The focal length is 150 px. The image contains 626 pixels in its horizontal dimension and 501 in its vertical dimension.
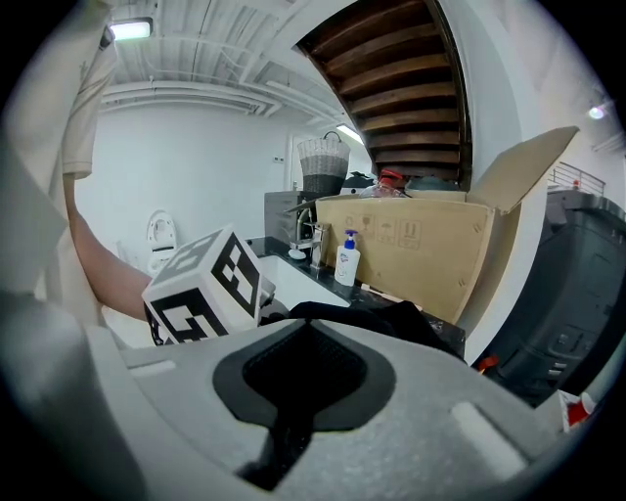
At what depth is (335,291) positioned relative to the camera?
0.423m

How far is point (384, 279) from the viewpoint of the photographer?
0.392 m

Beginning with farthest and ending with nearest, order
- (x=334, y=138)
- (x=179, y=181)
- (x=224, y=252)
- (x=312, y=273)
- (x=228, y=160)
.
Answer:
(x=228, y=160), (x=179, y=181), (x=334, y=138), (x=312, y=273), (x=224, y=252)

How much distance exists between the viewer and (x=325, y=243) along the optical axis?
0.522 m

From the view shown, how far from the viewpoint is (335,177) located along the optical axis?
105.7 cm

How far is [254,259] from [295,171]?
2916 mm

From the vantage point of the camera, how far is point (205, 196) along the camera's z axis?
6.064 ft

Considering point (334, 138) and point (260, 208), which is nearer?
point (334, 138)

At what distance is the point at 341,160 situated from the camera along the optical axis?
1016 millimetres

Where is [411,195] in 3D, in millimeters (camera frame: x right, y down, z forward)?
(530, -272, 683)

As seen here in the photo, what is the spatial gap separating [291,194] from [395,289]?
0.775 metres

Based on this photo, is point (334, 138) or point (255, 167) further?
point (255, 167)

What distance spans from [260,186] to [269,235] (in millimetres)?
1528

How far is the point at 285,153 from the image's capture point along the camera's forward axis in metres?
2.411

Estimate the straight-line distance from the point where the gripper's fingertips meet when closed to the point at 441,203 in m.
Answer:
0.324

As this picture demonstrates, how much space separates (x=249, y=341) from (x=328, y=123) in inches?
131.39

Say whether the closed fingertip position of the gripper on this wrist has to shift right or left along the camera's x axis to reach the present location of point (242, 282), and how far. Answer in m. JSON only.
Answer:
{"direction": "left", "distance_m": 0.045}

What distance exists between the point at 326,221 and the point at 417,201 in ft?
1.013

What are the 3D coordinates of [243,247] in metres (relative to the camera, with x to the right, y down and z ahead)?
(-0.060, 0.001, 0.122)

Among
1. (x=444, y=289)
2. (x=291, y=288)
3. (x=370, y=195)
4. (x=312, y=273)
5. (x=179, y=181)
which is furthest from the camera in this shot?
(x=179, y=181)

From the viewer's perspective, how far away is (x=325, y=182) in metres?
1.053

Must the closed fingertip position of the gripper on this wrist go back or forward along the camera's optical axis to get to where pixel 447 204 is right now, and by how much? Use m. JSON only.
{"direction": "forward", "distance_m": 0.119}

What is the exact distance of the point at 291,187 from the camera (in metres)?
2.700

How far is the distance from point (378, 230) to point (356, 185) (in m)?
1.269

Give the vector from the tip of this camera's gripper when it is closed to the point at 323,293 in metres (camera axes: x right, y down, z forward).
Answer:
(0.042, 0.094, 0.343)

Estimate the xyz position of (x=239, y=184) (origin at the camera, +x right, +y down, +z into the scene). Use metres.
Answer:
(-1.157, -0.976, 2.112)

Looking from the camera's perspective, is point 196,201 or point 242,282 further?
point 196,201
